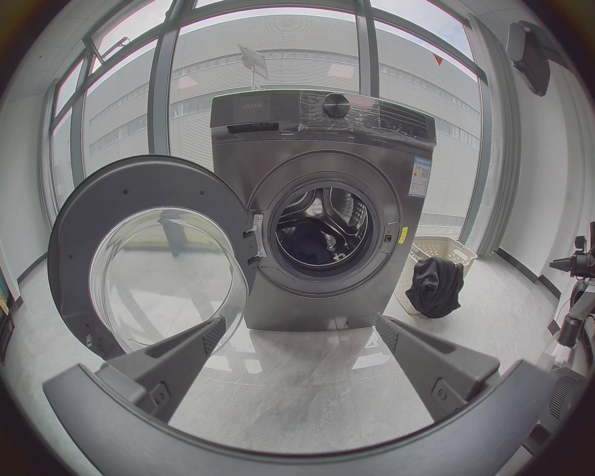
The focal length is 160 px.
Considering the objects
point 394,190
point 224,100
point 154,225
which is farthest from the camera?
point 394,190

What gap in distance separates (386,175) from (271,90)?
1.153ft

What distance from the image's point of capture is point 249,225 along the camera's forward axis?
38.2 cm

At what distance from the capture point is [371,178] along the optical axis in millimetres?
380

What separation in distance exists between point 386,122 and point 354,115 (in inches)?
3.28

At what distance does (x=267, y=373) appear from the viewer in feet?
1.595

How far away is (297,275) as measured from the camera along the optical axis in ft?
1.680

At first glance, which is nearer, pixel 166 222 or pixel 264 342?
pixel 166 222

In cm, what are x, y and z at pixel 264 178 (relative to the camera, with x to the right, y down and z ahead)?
(-8.0, -14.4, 38.1)

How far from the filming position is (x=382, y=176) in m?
0.373

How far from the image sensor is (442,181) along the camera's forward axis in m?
1.148

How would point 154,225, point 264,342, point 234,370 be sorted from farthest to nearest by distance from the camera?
point 264,342 > point 234,370 > point 154,225

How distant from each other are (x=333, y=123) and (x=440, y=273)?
687mm

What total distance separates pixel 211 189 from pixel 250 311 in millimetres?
493

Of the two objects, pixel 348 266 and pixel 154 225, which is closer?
pixel 154 225

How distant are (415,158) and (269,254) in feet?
1.620

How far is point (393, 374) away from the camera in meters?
0.449

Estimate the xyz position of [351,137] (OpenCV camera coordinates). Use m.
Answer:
(0.126, -0.234, 0.330)

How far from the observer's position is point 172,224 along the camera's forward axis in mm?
229

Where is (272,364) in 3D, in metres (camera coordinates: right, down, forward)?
(-0.097, 0.490, 0.523)

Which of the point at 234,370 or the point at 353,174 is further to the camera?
the point at 234,370

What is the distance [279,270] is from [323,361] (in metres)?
0.416

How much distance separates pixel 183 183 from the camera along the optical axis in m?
0.230
